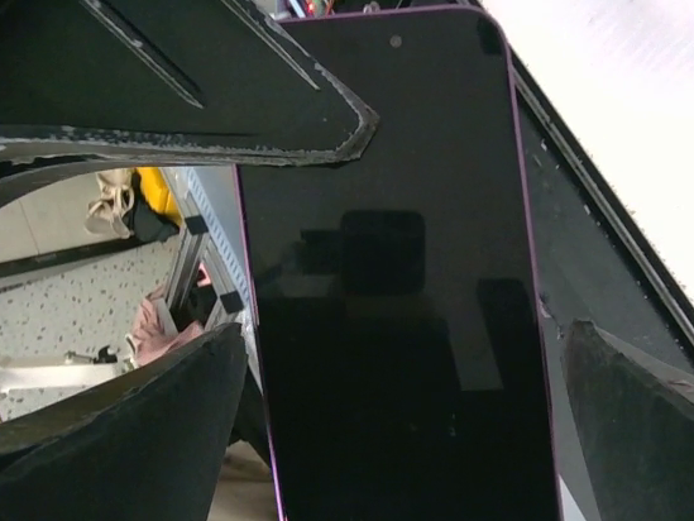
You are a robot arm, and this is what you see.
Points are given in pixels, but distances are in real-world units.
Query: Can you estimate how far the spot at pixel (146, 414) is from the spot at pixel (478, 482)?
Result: Estimated: 82 mm.
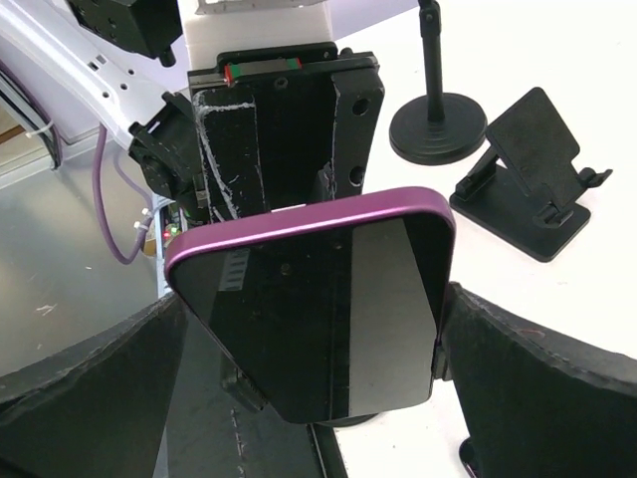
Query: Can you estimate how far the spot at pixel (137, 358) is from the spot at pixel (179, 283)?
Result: Estimated: 20 mm.
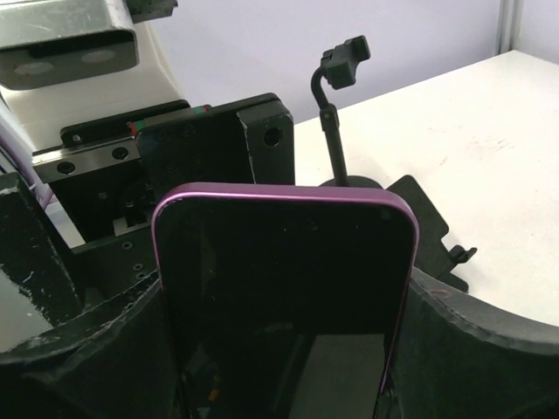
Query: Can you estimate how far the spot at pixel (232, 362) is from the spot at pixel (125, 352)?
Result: Estimated: 49 mm.
